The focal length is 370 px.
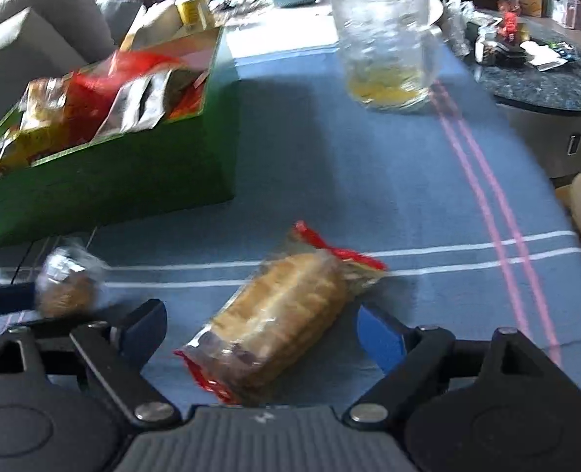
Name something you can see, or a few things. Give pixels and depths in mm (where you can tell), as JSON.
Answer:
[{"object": "blue striped tablecloth", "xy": [405, 187], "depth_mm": 225}, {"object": "glass mug", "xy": [386, 45]}, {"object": "box", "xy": [101, 178], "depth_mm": 219}]

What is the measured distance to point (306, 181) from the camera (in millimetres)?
245

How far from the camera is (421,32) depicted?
0.744 ft

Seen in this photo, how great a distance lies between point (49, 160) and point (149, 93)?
82 millimetres

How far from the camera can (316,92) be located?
12.84 inches

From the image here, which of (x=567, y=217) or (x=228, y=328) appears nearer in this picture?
(x=228, y=328)

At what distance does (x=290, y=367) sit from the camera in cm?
16.1

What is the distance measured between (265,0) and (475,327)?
107.8cm

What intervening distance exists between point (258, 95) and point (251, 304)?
24.5cm

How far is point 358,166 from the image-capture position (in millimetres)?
247

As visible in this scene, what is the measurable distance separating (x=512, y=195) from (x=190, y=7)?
3.012ft

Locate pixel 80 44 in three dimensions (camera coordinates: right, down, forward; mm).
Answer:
(-394, -364, 543)

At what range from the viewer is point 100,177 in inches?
8.63

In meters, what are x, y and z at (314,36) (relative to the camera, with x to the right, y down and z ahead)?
(0.057, -0.416, 0.687)

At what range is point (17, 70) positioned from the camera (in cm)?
44.1

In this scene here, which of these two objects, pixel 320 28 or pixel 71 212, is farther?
pixel 320 28

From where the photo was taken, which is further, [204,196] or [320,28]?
[320,28]

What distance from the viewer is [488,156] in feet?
0.75
